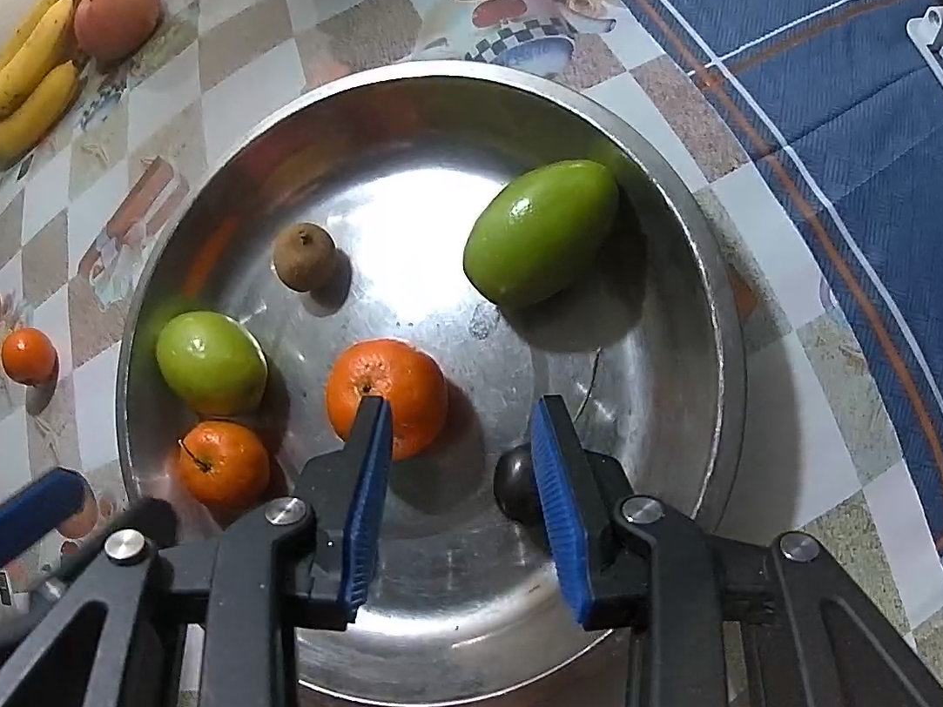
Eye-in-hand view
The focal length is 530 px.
> Would the small brown round fruit at <302, 255> be on the right or left hand side of a person facing the camera head-on?
Right.
> If you stuck a marker halfway between the longer oval green fruit at <535, 239> and the small brown round fruit at <302, 255>, which side of the marker would the longer oval green fruit at <535, 239> be on, left or right?
Right.
> Were this image turned on its side clockwise, would the round green fruit at <210, 361> be shown above or below the longer oval green fruit at <535, 239>?
Above.
> If I poke the round green fruit at <210, 361> on its left side, will it slide toward the centre of the photo?
Yes.
